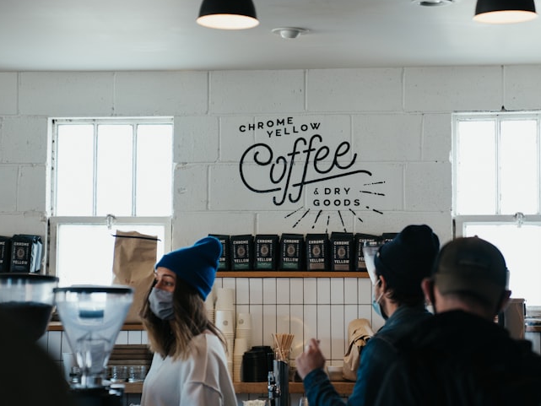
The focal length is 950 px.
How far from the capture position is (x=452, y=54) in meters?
5.69

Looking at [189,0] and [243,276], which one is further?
[243,276]

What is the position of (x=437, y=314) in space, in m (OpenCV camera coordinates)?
(0.36, 0.24, 2.04)

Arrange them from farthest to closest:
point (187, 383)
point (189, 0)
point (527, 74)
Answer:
1. point (527, 74)
2. point (189, 0)
3. point (187, 383)

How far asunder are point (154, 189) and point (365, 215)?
141cm

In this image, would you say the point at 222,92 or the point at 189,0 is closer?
the point at 189,0

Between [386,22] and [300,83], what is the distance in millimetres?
1263

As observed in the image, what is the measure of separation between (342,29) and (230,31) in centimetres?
62

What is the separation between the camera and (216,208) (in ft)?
20.2

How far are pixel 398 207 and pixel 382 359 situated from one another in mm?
3439

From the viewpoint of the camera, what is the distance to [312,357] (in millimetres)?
3107

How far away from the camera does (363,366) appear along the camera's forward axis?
8.87 ft

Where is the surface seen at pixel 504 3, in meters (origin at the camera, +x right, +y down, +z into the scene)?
(0.88, -0.75, 3.54)

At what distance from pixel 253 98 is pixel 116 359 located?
1.87m

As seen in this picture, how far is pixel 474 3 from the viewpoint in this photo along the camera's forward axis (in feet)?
15.1

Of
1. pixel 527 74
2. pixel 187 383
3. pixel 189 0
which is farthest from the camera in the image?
pixel 527 74

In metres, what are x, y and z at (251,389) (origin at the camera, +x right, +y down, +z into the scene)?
(-0.12, 1.11, 5.66)

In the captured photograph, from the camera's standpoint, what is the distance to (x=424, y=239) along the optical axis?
10.0ft

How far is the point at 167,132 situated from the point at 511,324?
8.44 feet

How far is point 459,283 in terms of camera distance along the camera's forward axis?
6.96ft

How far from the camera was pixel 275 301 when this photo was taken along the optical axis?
598 cm

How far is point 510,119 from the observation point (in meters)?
6.09

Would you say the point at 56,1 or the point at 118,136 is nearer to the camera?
the point at 56,1
